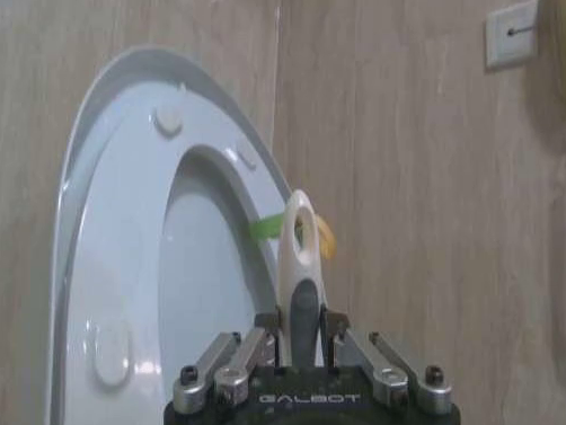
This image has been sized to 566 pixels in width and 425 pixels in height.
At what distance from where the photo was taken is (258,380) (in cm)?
14.0

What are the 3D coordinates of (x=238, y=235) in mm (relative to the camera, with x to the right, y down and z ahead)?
(-62, 23, 499)

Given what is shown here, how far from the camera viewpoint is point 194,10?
0.803 metres

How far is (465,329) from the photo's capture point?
0.692 metres

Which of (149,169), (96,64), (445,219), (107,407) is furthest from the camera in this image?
(445,219)

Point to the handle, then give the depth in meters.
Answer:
(299, 266), 0.193 meters

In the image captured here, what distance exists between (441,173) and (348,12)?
403 mm

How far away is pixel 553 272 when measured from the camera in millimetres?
618

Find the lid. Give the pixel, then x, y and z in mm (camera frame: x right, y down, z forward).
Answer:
(91, 126), at (-177, -59, 336)

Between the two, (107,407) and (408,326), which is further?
(408,326)

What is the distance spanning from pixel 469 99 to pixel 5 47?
807mm

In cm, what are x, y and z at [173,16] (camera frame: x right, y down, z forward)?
(-22.9, -30.5, 75.5)

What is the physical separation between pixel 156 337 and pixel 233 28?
0.724 m

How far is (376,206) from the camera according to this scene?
82.8cm

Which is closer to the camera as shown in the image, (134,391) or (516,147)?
(134,391)

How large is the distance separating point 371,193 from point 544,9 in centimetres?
41.6

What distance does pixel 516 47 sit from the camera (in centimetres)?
69.7

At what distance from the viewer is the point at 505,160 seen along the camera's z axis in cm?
68.7

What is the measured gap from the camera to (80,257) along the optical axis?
285 mm
